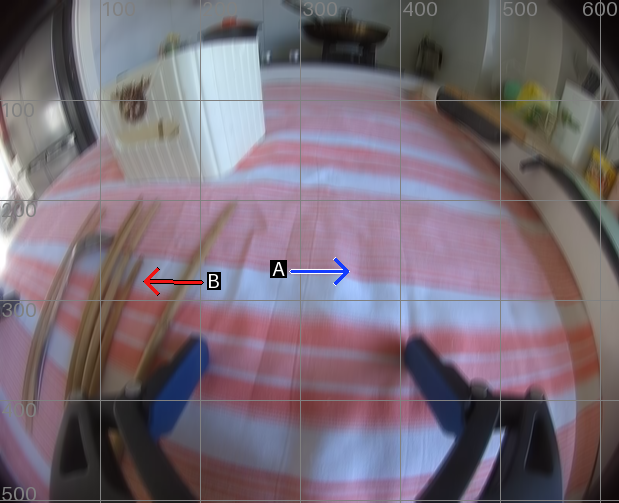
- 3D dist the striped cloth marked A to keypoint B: 13.0 centimeters
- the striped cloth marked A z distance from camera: 13.5 centimeters
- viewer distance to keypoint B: 13.1 centimeters
